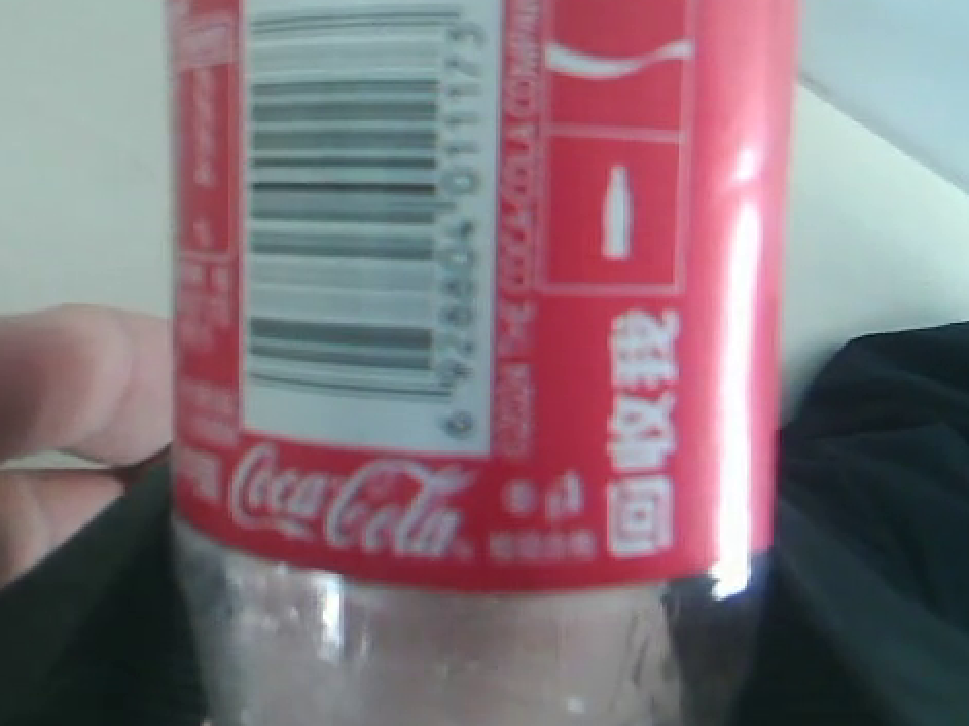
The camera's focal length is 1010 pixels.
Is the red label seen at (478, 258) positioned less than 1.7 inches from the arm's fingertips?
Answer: Nope
